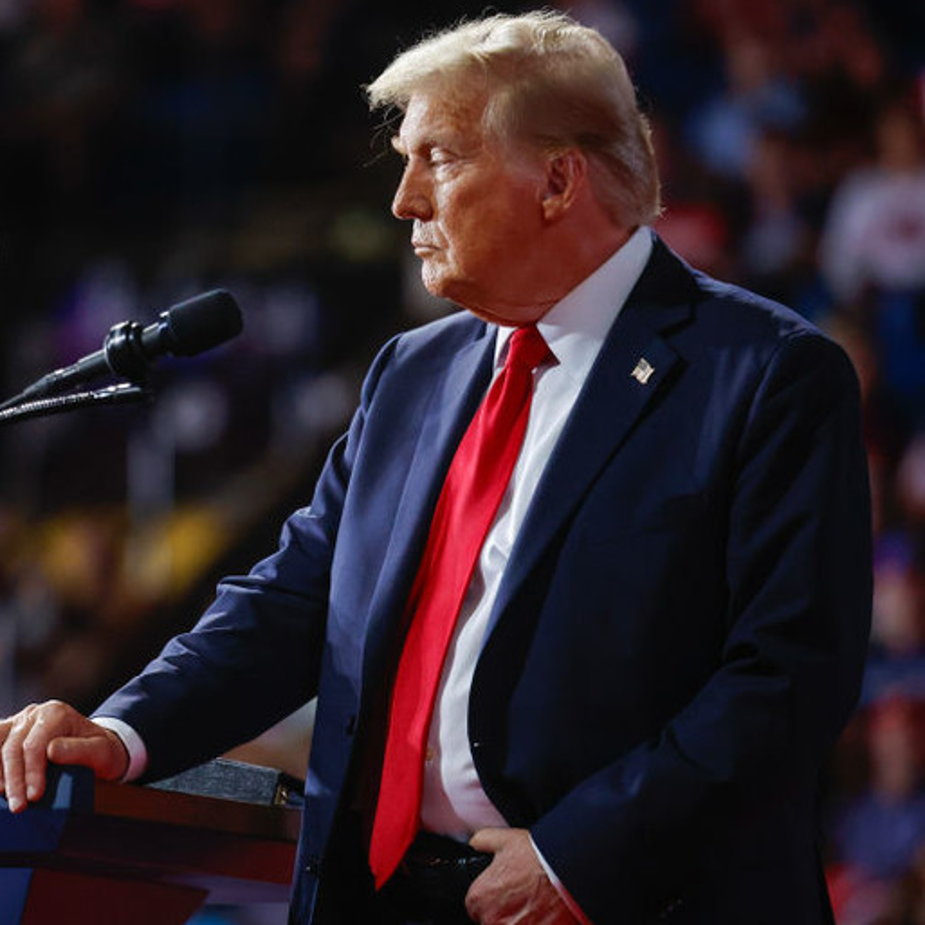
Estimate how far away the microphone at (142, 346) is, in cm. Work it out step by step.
Edges: (14, 403), (231, 292)
Actual size parallel to the image plane ≈ 22.6 cm
Size in the image = sqrt((231 - 14)^2 + (403 - 292)^2) = 244 px
Focal length ≈ 9590 px
Distance from the camera = focal length * actual size / size in the image = 9590 * 22.6 / 244 = 888.3 cm
